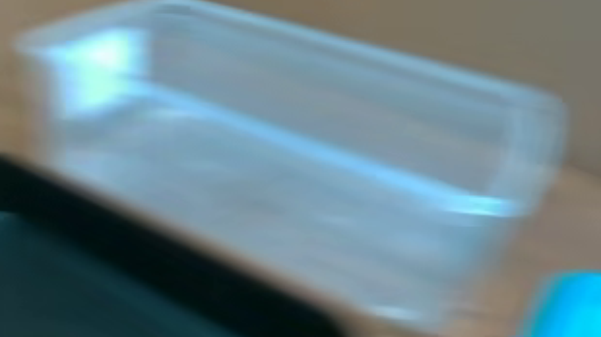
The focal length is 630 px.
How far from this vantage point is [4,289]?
333mm

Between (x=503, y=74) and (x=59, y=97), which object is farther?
(x=503, y=74)

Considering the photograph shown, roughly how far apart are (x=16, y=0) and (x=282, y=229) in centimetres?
39.1

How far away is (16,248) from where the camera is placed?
36.4 cm

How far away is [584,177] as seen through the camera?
601 mm

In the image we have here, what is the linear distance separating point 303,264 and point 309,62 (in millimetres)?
189

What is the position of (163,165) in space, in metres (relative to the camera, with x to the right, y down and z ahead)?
(-0.088, -0.002, 0.399)

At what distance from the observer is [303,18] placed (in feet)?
2.302

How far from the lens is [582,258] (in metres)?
0.483

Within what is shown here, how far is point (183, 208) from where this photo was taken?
399mm

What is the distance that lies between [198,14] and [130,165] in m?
0.183

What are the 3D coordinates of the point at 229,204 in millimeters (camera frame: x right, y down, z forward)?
(-44, 22, 381)

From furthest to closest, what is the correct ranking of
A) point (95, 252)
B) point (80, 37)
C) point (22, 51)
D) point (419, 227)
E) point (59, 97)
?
1. point (22, 51)
2. point (80, 37)
3. point (59, 97)
4. point (95, 252)
5. point (419, 227)

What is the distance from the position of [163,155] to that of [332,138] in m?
0.135

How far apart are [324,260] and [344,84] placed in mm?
174

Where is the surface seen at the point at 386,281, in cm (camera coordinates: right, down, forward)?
(4.6, 6.3, 36.6)

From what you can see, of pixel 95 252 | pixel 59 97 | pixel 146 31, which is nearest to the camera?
pixel 95 252

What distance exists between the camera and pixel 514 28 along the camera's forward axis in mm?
599

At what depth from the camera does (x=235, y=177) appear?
37.0 centimetres

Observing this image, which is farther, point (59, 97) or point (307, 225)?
point (59, 97)

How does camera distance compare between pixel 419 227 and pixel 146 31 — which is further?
pixel 146 31

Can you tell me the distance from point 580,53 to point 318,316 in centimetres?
39.1

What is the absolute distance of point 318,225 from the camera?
361 mm
